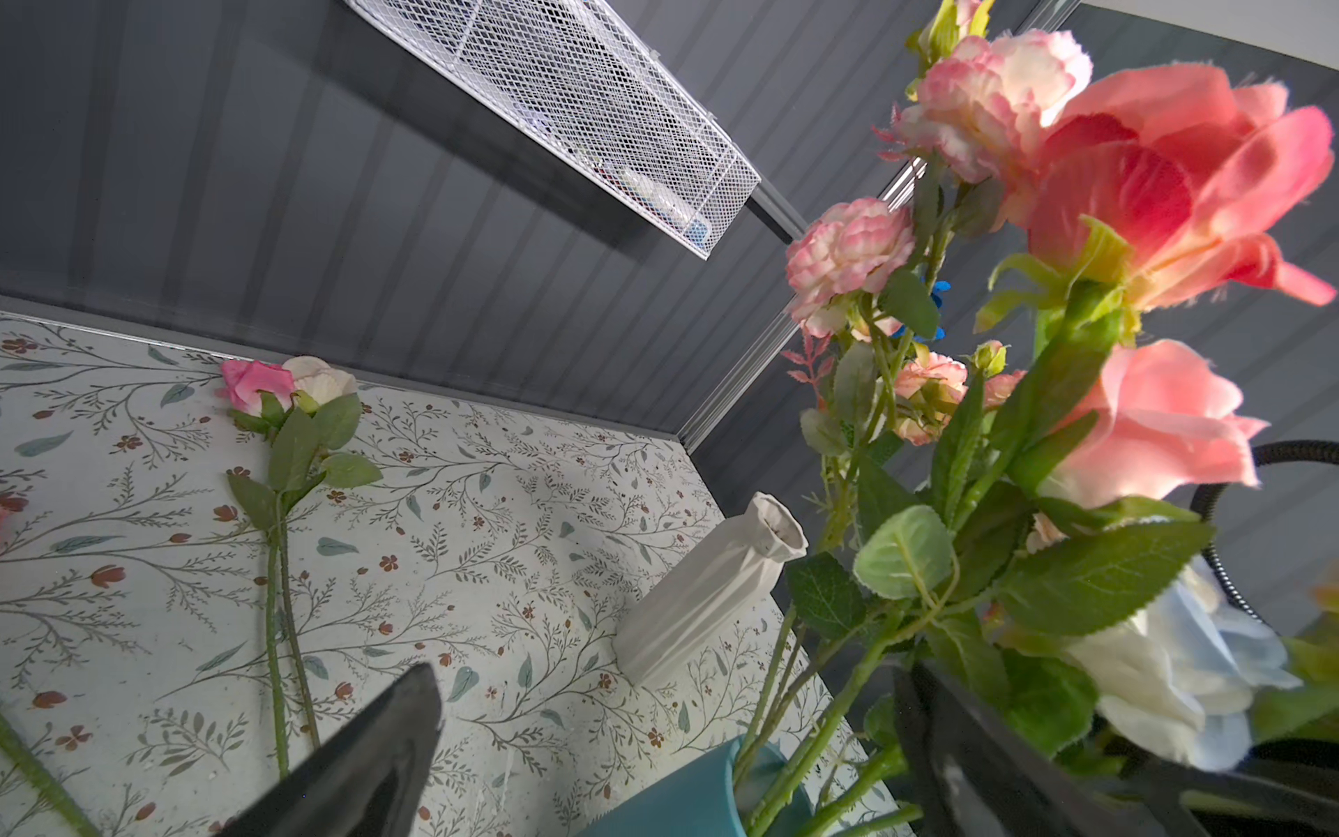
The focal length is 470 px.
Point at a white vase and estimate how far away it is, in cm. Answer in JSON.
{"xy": [713, 590], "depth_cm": 45.6}
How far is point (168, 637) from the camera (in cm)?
31.4
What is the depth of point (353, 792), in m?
0.069
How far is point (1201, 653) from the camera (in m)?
0.136
